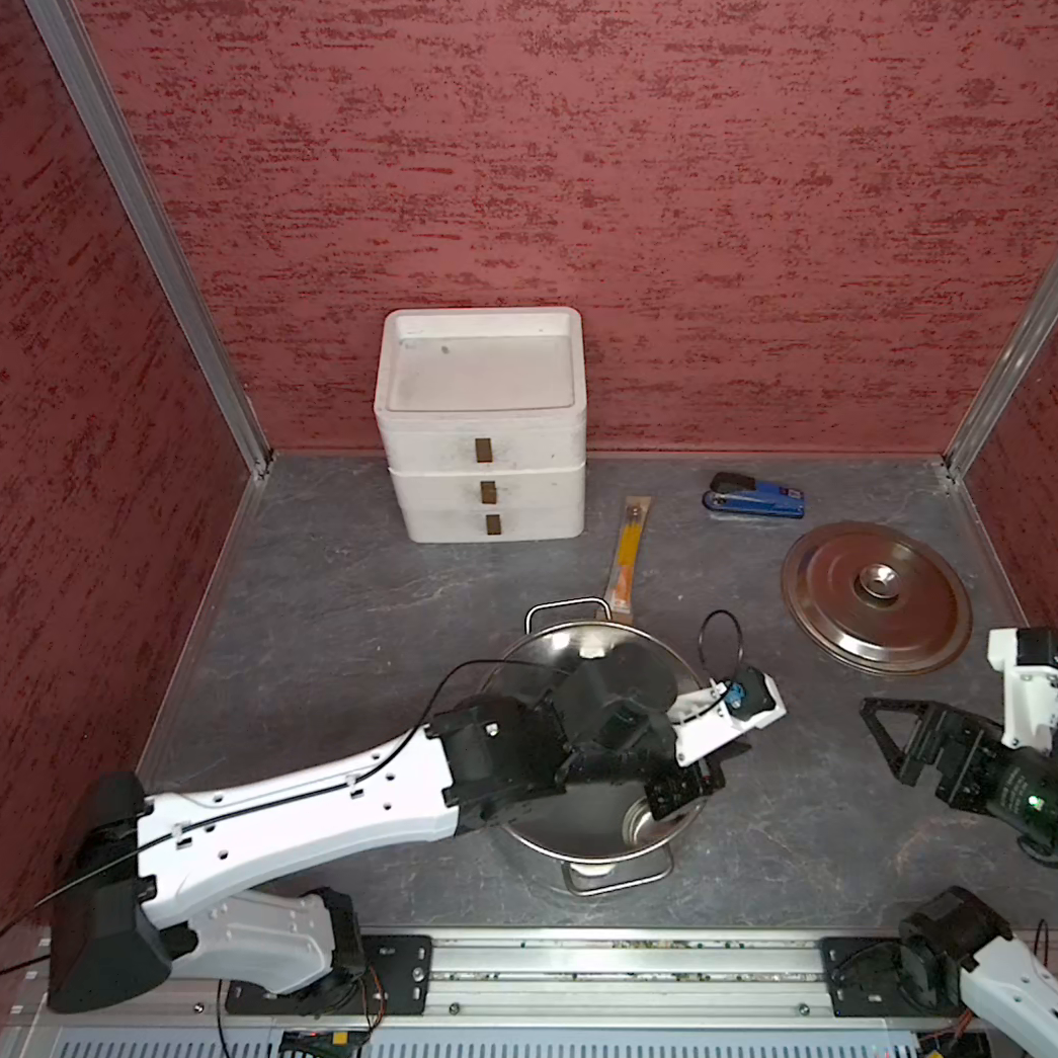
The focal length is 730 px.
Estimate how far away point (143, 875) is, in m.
0.40
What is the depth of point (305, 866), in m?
0.46
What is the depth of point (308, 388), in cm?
116.7
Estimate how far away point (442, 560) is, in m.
1.10
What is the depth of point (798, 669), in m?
0.99
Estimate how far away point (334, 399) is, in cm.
118.8
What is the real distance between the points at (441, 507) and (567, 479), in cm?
18.7
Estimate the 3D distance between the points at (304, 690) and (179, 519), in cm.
30.8
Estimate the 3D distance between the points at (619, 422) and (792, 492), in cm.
30.3
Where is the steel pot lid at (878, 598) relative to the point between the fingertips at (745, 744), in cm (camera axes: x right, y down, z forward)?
27.6, -9.1, 38.4
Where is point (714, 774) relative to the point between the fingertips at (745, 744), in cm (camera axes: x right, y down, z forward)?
-4.4, -0.3, -8.4
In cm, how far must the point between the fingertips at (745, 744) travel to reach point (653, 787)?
10.4
